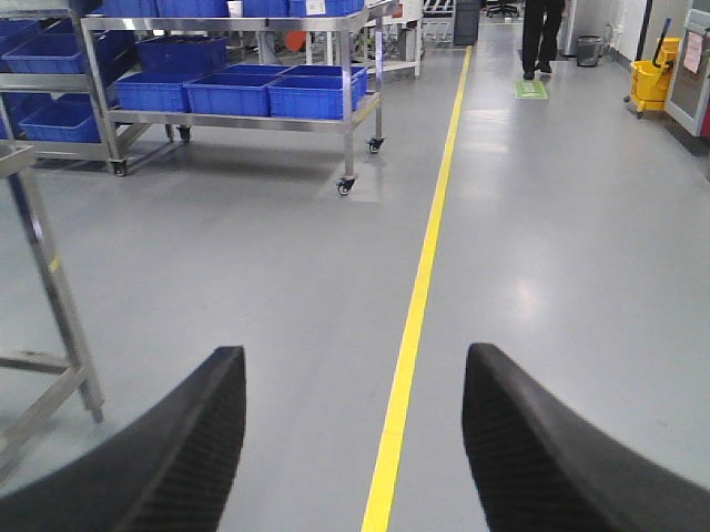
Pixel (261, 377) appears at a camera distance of 1.70 m.
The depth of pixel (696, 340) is 1.82 m.
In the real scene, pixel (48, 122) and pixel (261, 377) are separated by 2.70 m, point to point.
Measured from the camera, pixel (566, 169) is 3.27 m away.
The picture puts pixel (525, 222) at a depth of 2.64 m.
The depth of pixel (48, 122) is 3.48 m.
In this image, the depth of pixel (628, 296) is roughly 2.06 m.
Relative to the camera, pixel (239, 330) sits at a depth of 1.92 m.
